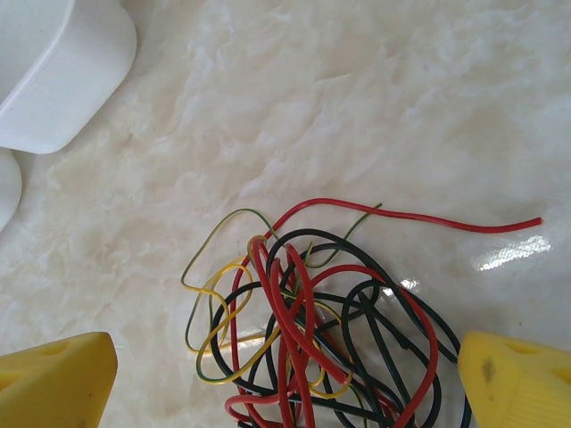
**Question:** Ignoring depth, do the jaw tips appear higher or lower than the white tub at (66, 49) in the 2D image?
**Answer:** lower

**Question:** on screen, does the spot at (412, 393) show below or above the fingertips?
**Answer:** below

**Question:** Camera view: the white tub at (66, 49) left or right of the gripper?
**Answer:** left

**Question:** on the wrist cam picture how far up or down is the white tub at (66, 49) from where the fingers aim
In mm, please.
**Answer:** up by 73

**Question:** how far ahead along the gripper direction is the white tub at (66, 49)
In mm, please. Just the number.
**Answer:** 179

